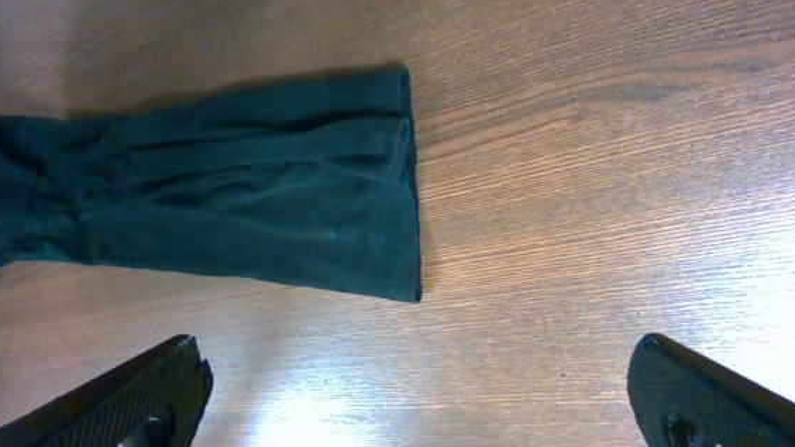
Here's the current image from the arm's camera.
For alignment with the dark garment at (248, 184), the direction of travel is left.
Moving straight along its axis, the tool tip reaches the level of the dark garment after 25.9 cm.
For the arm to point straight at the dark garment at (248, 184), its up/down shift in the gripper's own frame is 7.3 cm down.
